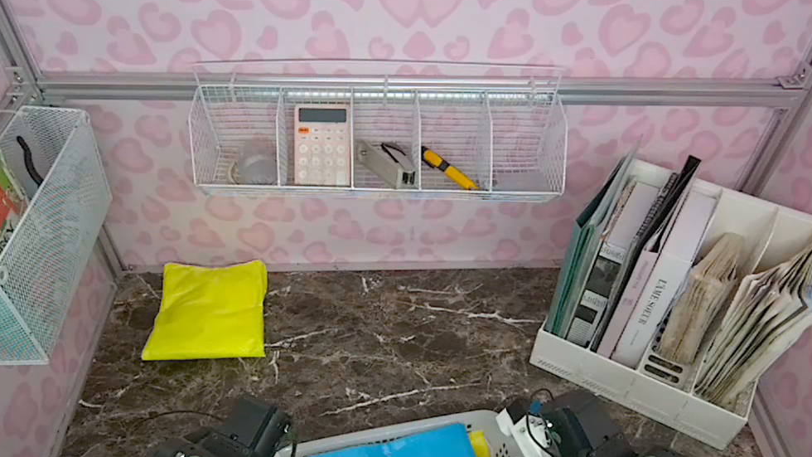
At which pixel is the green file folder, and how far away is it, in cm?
(587, 232), 85.7 cm
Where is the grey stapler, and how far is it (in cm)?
(396, 168), 90.8 cm
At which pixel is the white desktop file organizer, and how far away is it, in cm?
(674, 290), 90.7 cm
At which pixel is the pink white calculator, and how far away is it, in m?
(321, 128), 0.966 m
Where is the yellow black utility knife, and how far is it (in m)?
(432, 157), 1.014 m
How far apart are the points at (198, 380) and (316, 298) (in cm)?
27.2
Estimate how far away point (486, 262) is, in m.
1.270
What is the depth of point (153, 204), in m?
1.166
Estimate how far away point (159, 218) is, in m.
1.187
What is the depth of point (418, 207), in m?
1.172
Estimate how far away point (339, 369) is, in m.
1.078
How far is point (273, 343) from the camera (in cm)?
111.6
